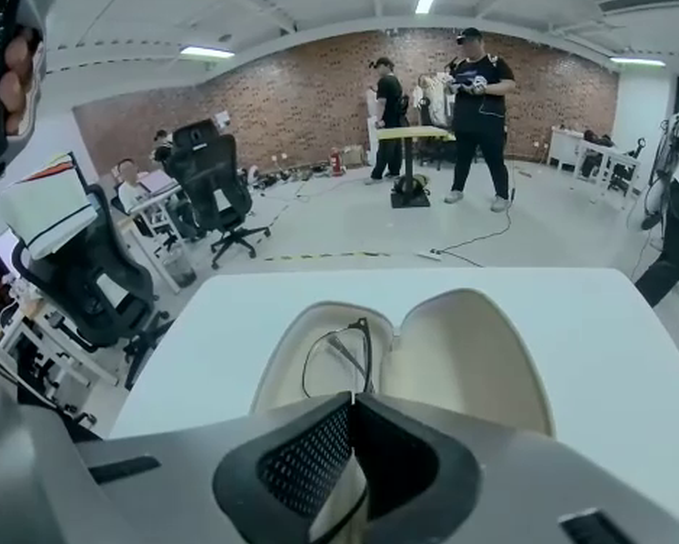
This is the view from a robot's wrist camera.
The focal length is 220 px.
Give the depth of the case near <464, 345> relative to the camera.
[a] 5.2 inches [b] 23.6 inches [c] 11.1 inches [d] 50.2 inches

a

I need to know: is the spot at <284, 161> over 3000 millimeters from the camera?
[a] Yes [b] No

a

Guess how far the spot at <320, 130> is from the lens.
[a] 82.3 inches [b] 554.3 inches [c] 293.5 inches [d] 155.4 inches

d

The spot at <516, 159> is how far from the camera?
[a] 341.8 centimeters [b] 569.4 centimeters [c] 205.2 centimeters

a

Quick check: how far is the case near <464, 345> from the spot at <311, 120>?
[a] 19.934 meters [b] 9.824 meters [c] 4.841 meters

c

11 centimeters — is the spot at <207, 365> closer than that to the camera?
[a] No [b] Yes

a

